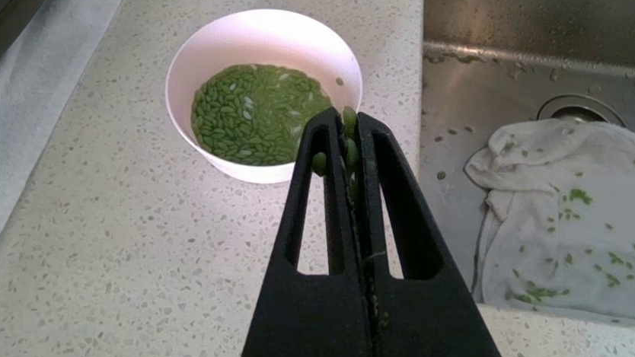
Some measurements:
(1) depth of the bowl @ (261, 38)
I need it in cm.
Solution: around 33.2 centimetres
(2) Find which of the spot at pixel (484, 84) and the spot at pixel (485, 258) lies farther from the camera.
Solution: the spot at pixel (484, 84)
(3) Given the white cloth @ (618, 224) and the spot at pixel (175, 175), return the one closer to the camera.
Solution: the spot at pixel (175, 175)
(4) Please give distance of the white cloth @ (618, 224) from the spot at pixel (461, 30). I need it in cm.
Solution: around 27.9 centimetres
(5) Is the spot at pixel (101, 78) in excess of 10 centimetres from the lens? (Y/N)
Solution: Y
